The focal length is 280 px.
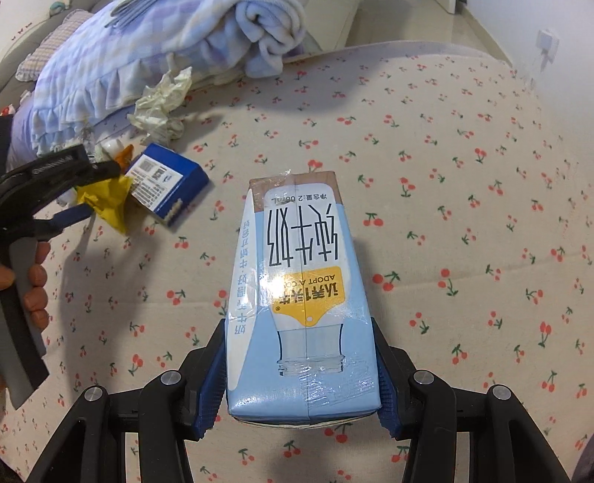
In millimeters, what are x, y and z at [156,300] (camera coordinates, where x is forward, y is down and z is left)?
(198, 39, 114)

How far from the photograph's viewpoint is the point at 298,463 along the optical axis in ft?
0.44

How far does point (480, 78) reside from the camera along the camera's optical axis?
0.25 meters

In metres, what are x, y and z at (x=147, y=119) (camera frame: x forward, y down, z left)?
(0.240, -0.140, 0.162)

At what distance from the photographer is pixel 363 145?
0.23 m

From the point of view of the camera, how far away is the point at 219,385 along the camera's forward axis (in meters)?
0.07

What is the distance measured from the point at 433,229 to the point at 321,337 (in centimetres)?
14.4

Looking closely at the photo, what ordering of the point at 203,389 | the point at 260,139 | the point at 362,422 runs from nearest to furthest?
the point at 203,389 → the point at 362,422 → the point at 260,139

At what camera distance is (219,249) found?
207mm

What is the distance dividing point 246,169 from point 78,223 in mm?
229

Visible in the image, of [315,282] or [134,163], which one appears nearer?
[315,282]

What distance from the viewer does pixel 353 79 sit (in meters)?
0.27

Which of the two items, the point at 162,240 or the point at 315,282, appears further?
the point at 162,240

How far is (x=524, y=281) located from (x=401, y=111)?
19.2 centimetres

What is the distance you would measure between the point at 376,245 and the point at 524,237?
0.12 metres

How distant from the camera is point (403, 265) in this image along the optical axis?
176 mm

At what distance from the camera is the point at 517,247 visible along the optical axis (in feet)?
0.53

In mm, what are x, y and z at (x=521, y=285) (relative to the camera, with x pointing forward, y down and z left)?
(151, 24, -159)

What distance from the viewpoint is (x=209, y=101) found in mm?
301

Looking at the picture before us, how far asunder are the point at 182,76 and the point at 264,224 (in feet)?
0.84

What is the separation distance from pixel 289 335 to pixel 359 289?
0.03m

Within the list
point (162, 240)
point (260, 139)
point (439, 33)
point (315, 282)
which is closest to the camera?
point (315, 282)
